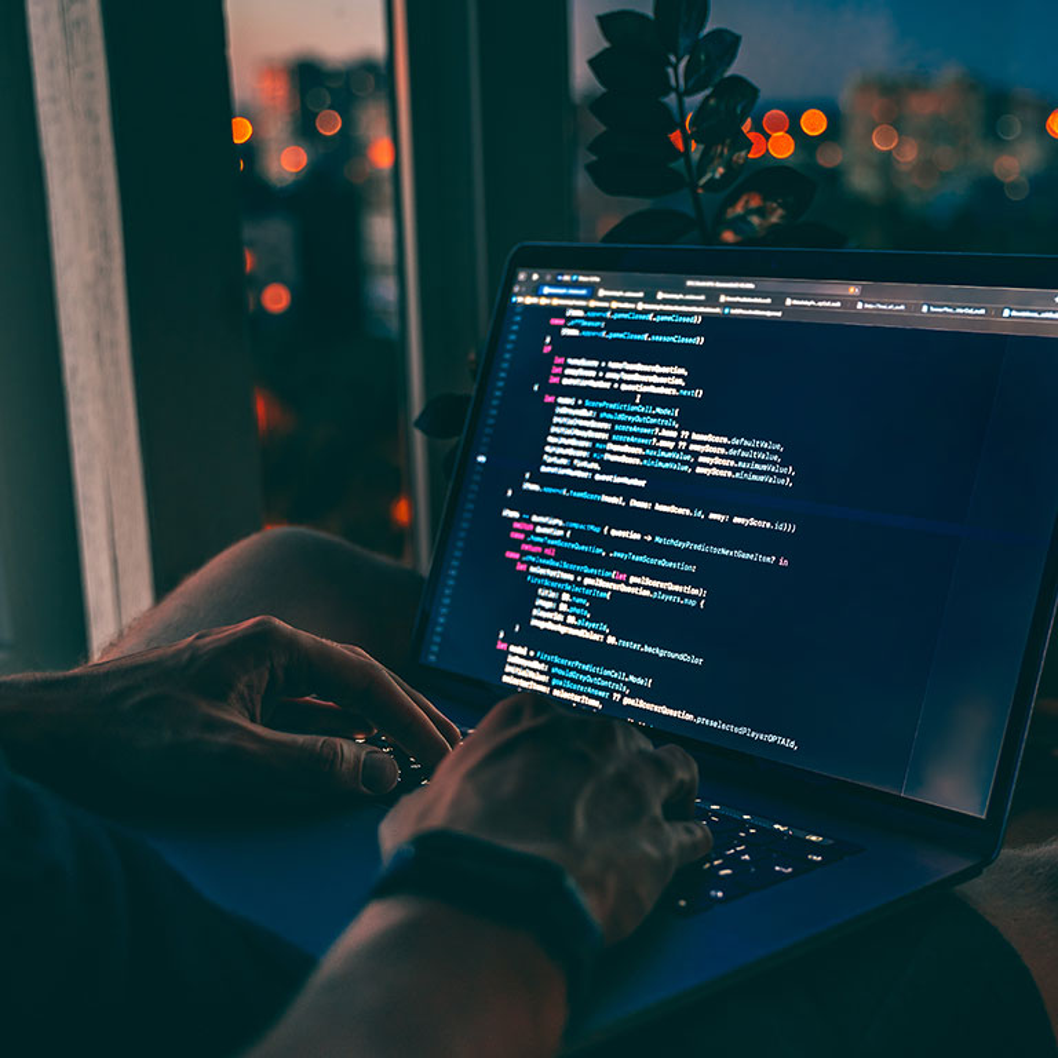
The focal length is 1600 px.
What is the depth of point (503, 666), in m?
0.876
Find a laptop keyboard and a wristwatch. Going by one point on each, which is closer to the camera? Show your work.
Laptop keyboard: at (729, 854), depth ≈ 70.3 cm
Wristwatch: at (500, 893), depth ≈ 58.7 cm
Depths: 58.7 < 70.3
Answer: wristwatch
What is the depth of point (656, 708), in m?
0.808
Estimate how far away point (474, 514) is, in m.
0.909
